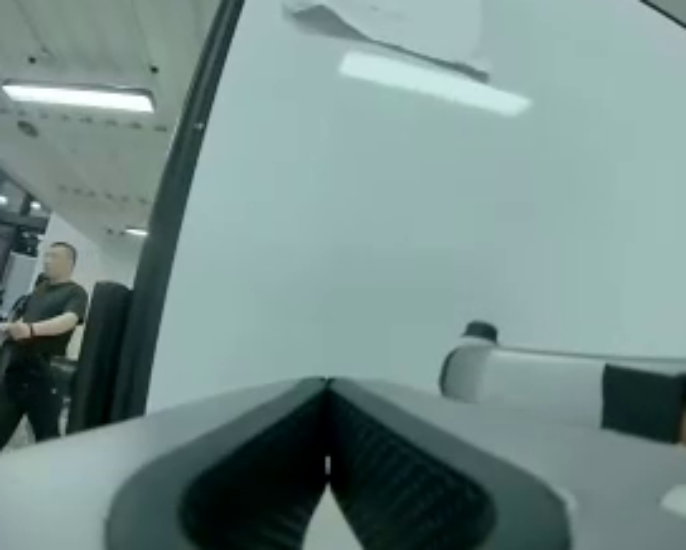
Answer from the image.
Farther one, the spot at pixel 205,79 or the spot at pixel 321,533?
The spot at pixel 205,79
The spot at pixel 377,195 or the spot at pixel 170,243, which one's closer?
The spot at pixel 170,243
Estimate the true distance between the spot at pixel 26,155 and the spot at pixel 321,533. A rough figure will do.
Roughly 4175 millimeters
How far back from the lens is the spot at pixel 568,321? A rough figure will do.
Roughly 255 millimeters
